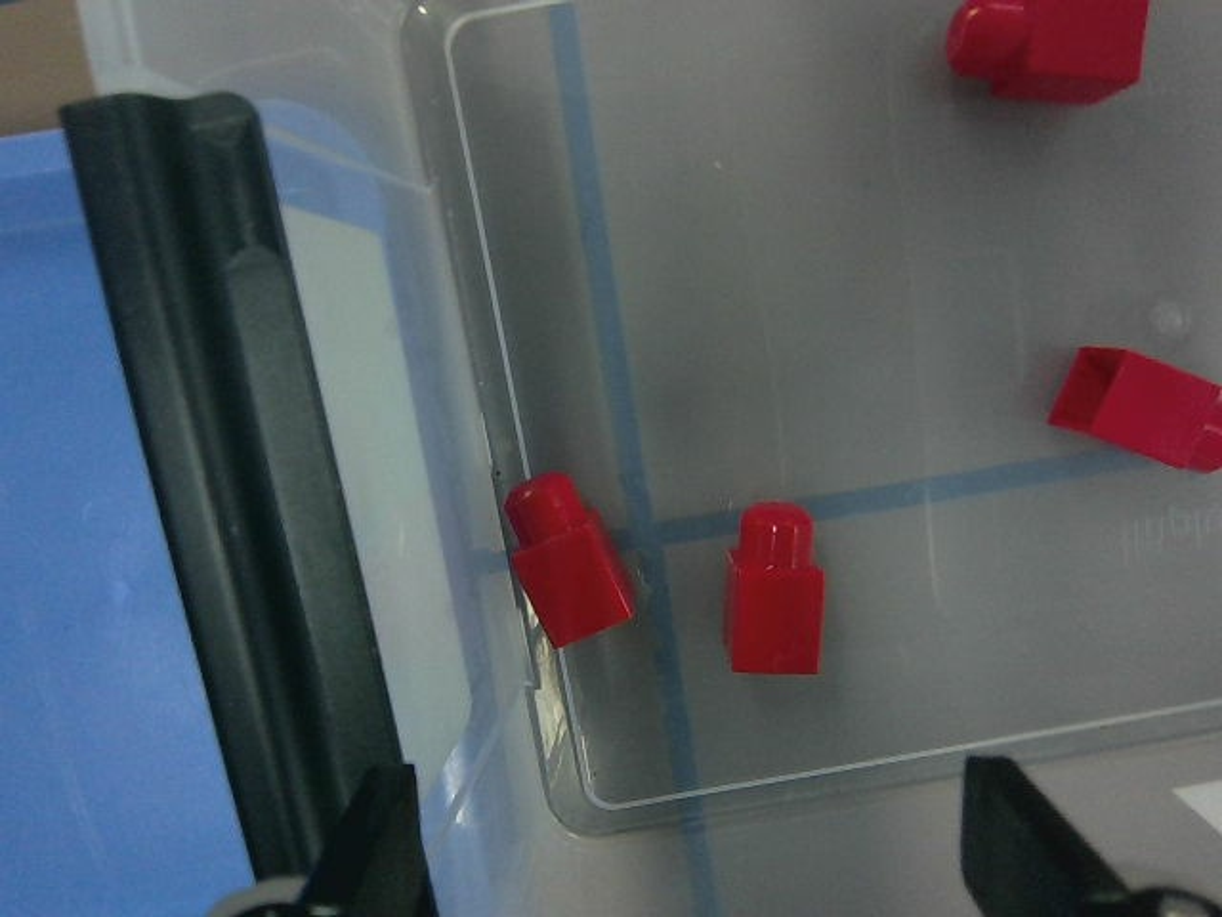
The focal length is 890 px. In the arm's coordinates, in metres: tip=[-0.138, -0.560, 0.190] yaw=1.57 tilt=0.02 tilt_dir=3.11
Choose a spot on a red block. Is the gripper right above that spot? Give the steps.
Red block: pixel (774, 597)
Going straight down, the gripper lands at: (651, 565)
Offset right in the picture ≈ 0.040 m
Offset up in the picture ≈ -0.004 m
Picture right, in the arm's axes = (cos(yaw), sin(yaw)) = (cos(1.57), sin(1.57)) = (0.001, 1.000)
Picture up, in the arm's axes = (-sin(yaw), cos(yaw)) = (-1.000, 0.001)
Move = offset right × picture right + offset up × picture up = 0.040 × (0.001, 1.000) + (-0.004) × (-1.000, 0.001) = (0.004, 0.040) m
Target = tip + move = (-0.138, -0.560) + (0.004, 0.040) = (-0.134, -0.520) m
Distance to move = √(0.004² + 0.040²) = 0.040 m
Lined up (within 0.02 m)? 0.040 ≥ 0.02, so no
